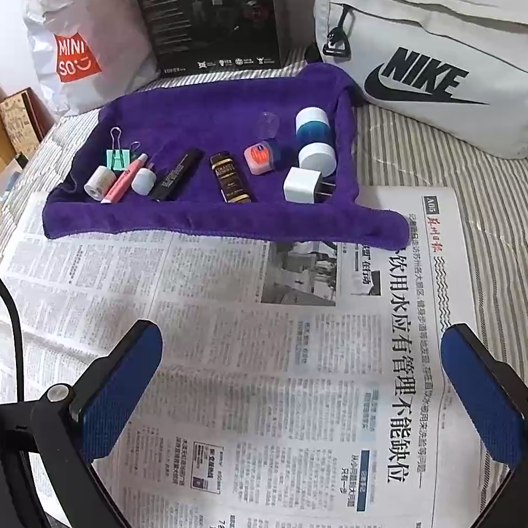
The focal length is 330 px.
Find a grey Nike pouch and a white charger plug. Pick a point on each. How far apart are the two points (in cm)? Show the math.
Grey Nike pouch: pixel (461, 54), depth ≈ 27.6 cm
White charger plug: pixel (301, 185), depth ≈ 28.7 cm
Difference across the image ≈ 21.9 cm
Depth difference = 28.7 − 27.6 = 1.1 cm
Total distance = √(difference across the image² + depth difference²) = √(21.9² + 1.1²) = 21.9 cm
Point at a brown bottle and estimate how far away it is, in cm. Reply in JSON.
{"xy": [233, 178], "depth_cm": 32.0}
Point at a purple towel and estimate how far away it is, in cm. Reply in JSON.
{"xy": [200, 218], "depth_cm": 28.2}
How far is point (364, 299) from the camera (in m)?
0.255
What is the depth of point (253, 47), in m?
0.437
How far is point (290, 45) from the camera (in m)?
0.502
